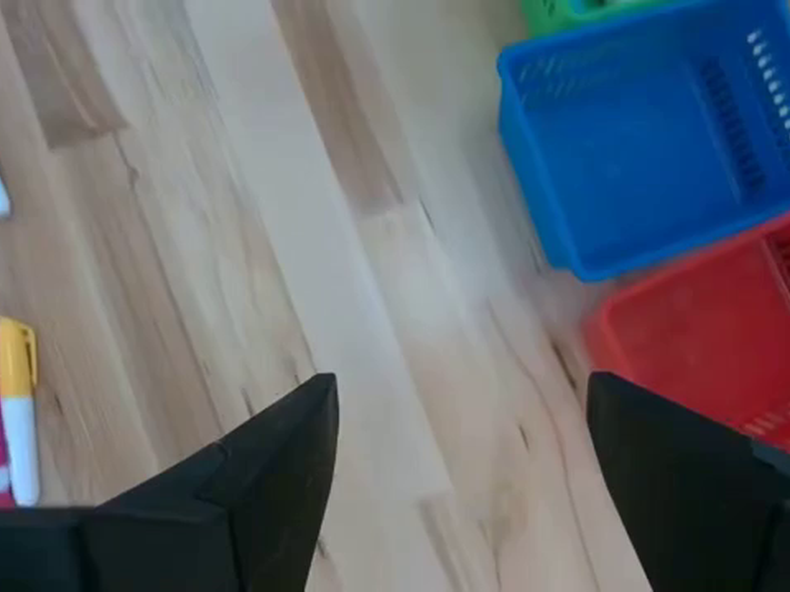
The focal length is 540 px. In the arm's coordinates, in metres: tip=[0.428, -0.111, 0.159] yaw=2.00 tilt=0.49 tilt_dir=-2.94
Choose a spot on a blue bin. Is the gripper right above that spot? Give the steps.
Blue bin: at (657, 150)
Spot straight below the gripper: (393, 372)
Gap right in the picture ≈ 0.150 m
Gap up in the picture ≈ 0.127 m
Picture right, in the arm's axes = (cos(yaw), sin(yaw)) = (cos(2.00), sin(2.00)) = (-0.416, 0.909)
Picture up, in the arm's axes = (-sin(yaw), cos(yaw)) = (-0.909, -0.416)
Move = gap right × picture right + gap up × picture up = 0.150 × (-0.416, 0.909) + 0.127 × (-0.909, -0.416) = (-0.178, 0.084) m
New position = tip + move = (0.428, -0.111) + (-0.178, 0.084) = (0.250, -0.027) m
Length of the move = √((-0.178)² + 0.084²) = 0.197 m
Lined up (within 0.02 m)? 0.197 ≥ 0.02, so no
